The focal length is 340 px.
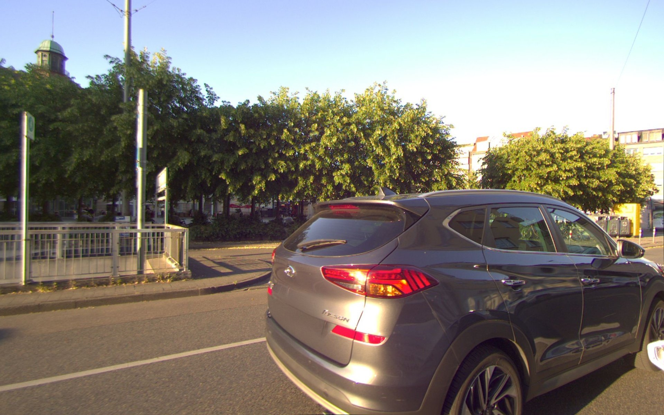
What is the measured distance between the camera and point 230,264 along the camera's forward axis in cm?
933

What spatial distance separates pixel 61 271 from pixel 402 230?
1117 cm

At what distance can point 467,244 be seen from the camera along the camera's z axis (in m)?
2.07

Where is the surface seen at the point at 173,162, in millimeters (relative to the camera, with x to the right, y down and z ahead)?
(-6910, -1960, 14639)

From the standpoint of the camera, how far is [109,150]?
1415cm

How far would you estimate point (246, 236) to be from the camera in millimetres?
17112

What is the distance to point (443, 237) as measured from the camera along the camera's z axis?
2.01 metres

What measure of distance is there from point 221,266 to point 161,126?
30.4ft

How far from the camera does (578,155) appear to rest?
78.9ft

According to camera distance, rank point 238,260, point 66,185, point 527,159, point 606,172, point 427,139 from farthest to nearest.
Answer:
point 606,172 > point 527,159 > point 427,139 > point 66,185 > point 238,260

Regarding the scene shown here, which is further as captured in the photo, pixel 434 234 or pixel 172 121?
pixel 172 121

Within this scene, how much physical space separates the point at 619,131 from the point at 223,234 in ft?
297

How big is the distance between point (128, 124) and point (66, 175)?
12.7 feet

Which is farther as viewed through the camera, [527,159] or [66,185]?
[527,159]

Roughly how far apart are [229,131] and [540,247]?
1503 cm

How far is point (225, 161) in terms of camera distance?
15237 millimetres

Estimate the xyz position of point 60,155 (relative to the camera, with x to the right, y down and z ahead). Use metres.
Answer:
(-11.50, -2.19, 14.27)

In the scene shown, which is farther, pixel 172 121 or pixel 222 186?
pixel 222 186

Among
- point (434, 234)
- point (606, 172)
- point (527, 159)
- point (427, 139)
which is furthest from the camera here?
point (606, 172)

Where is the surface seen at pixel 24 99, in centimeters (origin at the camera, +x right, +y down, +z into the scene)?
(-1257, -432, 1381)

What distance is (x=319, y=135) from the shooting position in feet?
57.9

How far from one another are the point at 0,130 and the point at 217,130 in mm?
8164

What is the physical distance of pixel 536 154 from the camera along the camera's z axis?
69.7ft
